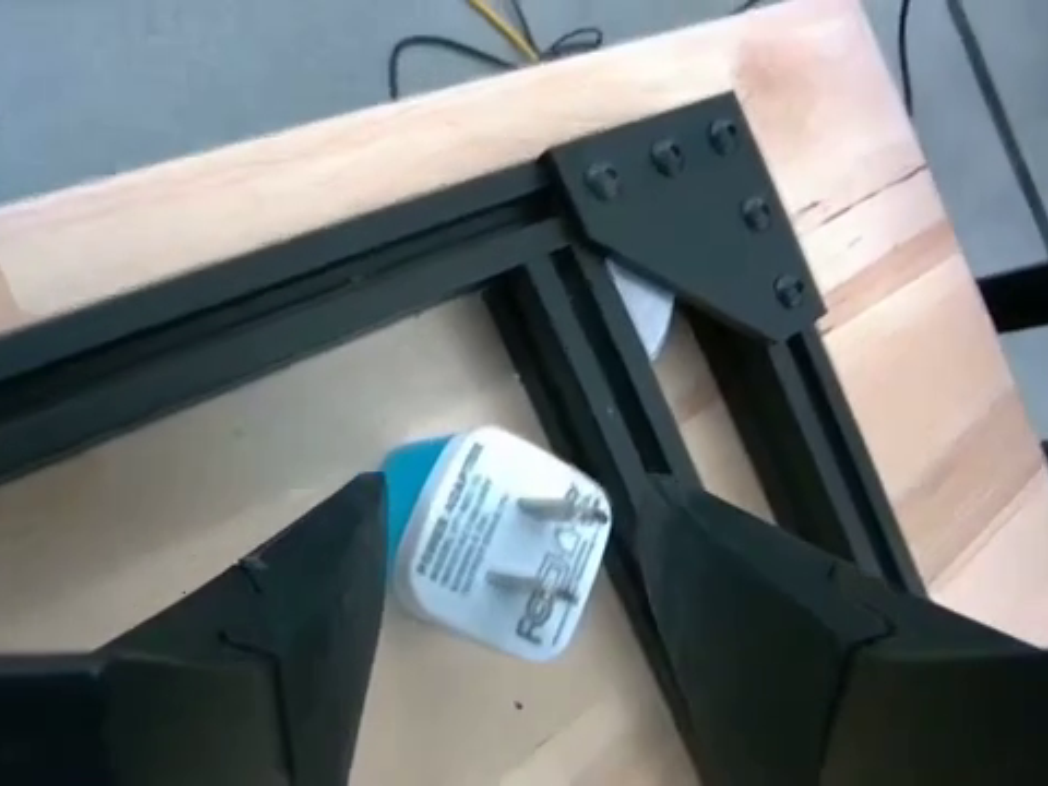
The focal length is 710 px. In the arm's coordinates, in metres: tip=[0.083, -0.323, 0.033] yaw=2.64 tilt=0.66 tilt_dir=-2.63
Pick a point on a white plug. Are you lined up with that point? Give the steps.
White plug: at (492, 549)
Going straight down, the gripper lands at: (530, 509)
Gap right in the picture ≈ -0.006 m
Gap up in the picture ≈ -0.006 m
Picture right, in the arm's axes = (cos(yaw), sin(yaw)) = (cos(2.64), sin(2.64)) = (-0.877, 0.481)
Picture up, in the arm's axes = (-sin(yaw), cos(yaw)) = (-0.481, -0.877)
Move = gap right * picture right + gap up * picture up = -0.006 * (-0.877, 0.481) + (-0.006) * (-0.481, -0.877) = (0.008, 0.002) m
Target = tip + move = (0.083, -0.323) + (0.008, 0.002) = (0.091, -0.321) m
Distance to move = sqrt(0.008^2 + 0.002^2) = 0.008 m
Lined up (within 0.02 m)? 0.008 < 0.02, so yes
